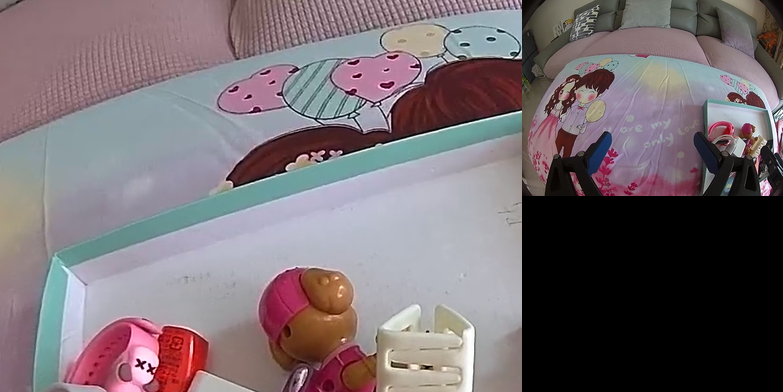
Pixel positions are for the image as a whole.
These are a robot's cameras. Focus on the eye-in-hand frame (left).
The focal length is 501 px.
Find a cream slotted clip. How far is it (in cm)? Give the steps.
Pixel: (425, 386)
Endpoints: (377, 384), (473, 387)
Apparent size = √((473 − 377)² + (387 − 384)²) = 96 px
Actual size ≈ 3.1 cm
Distance = focal length × actual size / apparent size = 501 × 3.1 / 96 = 16.2 cm
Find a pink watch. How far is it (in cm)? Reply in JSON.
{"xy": [118, 364], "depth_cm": 18.5}
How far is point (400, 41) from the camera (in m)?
0.358
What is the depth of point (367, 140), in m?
0.296
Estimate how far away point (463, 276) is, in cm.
22.6
